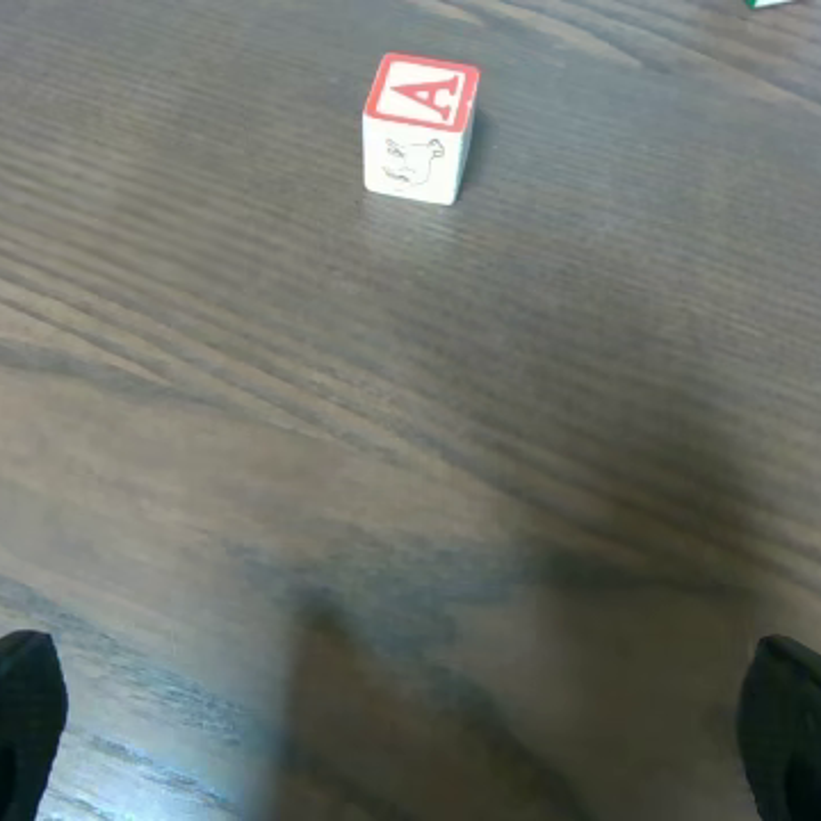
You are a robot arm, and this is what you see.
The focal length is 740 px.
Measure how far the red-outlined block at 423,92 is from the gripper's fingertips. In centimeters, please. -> 18.0 centimeters.
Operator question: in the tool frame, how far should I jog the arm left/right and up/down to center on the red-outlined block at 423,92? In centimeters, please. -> 0.9 centimeters right / 6.1 centimeters up.
